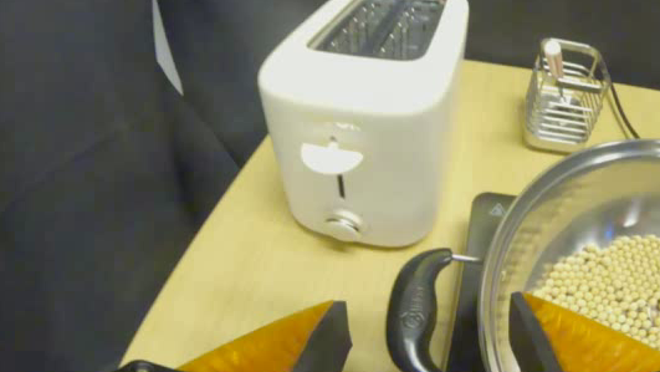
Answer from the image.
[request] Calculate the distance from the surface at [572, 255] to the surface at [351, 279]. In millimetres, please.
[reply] 175 millimetres
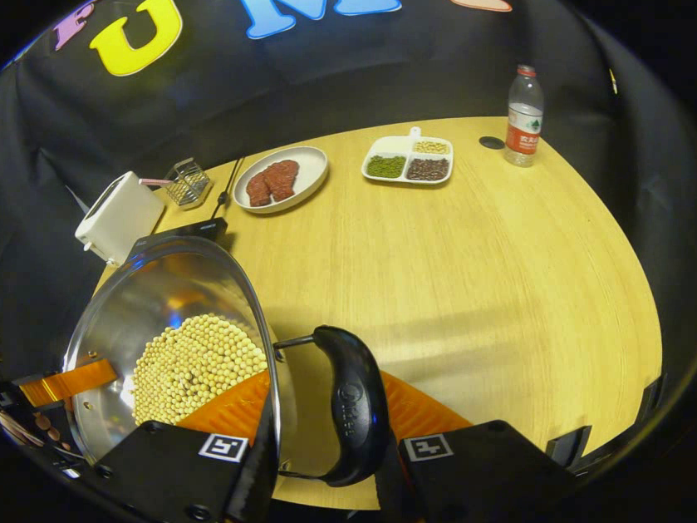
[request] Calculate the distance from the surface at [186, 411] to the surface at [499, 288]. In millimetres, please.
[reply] 354 millimetres
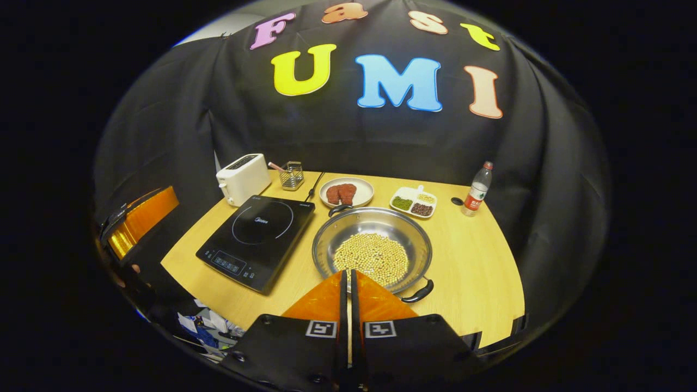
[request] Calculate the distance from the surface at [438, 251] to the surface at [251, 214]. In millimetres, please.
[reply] 577 millimetres
